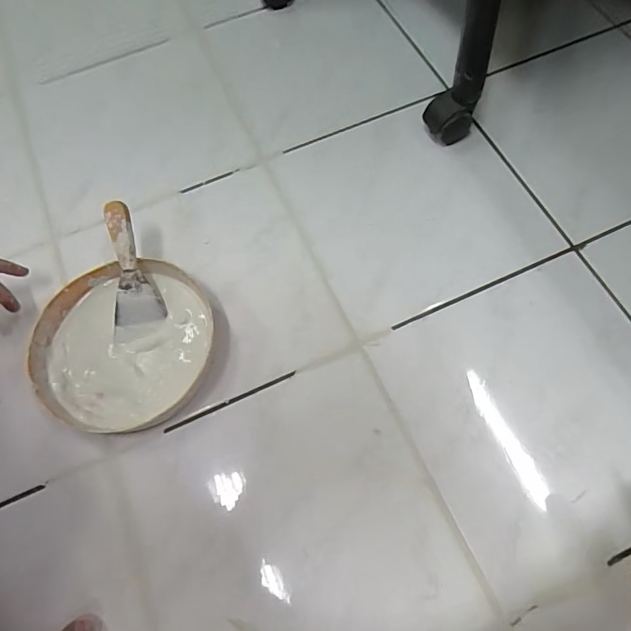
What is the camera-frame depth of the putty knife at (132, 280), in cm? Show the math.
Opposite edges: (122, 201), (135, 325)
True size parallel to the image plane ~ 14.4 cm
Apparent size = sqrt((135 - 122)**2 + (325 - 201)**2) = 125 px
Focal length ~ 450 px
Depth = focal length * true size / apparent size = 450 * 14.4 / 125 = 51.8 cm
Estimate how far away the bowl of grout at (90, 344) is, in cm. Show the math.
Opposite edges: (28, 345), (213, 345)
True size parallel to the image plane ~ 21.2 cm
Apparent size = 213 - 28 = 185 px
Depth = focal length * true size / apparent size = 450 * 21.2 / 185 = 51.6 cm
